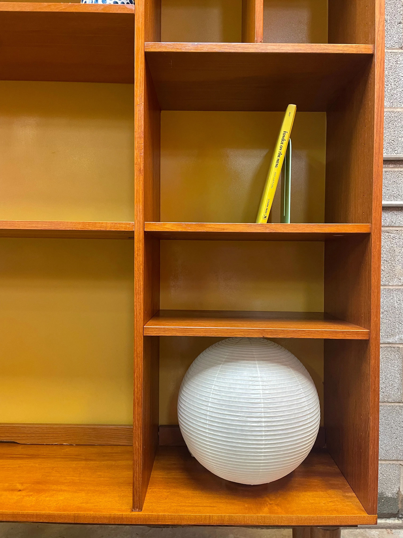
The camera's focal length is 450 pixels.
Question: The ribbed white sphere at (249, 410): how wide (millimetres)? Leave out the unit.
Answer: 260

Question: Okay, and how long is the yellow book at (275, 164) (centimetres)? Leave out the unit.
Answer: 22.3

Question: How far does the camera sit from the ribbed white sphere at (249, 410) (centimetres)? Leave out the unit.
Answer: 77.6

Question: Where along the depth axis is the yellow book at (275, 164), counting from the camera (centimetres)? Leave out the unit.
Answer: 82.6

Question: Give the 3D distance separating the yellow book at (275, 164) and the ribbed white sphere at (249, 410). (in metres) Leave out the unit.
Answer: 0.437

